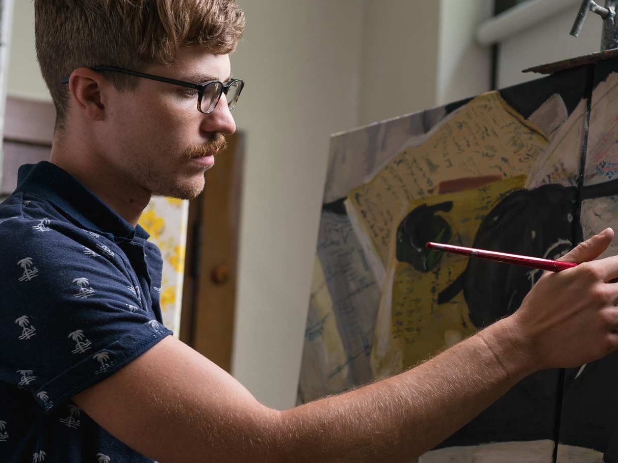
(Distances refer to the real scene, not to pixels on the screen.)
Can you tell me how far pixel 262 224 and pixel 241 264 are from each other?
16 cm

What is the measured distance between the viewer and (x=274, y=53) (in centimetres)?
288

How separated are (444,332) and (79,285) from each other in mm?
626

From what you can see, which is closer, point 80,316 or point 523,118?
point 80,316

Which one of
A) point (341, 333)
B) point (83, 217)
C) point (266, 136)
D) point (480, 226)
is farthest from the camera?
point (266, 136)

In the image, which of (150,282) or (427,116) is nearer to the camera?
(150,282)

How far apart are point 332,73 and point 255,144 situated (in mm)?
394

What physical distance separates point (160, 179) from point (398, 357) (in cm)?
53

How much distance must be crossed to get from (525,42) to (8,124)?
1.58 m

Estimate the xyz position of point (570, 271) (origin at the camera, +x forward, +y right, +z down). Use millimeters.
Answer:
(861, 280, 43)

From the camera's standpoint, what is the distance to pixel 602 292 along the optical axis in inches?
33.6

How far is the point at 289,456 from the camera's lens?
2.67 feet

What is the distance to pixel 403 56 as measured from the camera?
2591 mm

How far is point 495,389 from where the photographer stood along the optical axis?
857 millimetres

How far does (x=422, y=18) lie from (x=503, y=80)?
337mm

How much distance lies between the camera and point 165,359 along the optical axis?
82 centimetres

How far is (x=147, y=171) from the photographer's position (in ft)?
3.33

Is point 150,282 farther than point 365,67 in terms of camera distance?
No

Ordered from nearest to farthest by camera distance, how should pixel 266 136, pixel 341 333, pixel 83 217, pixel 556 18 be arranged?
pixel 83 217, pixel 341 333, pixel 556 18, pixel 266 136

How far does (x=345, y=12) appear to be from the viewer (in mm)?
2955

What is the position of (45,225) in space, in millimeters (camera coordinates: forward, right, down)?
(882, -278, -6)

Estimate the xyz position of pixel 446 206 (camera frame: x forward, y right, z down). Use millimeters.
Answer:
(1302, 221, -40)

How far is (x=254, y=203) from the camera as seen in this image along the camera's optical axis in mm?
2851
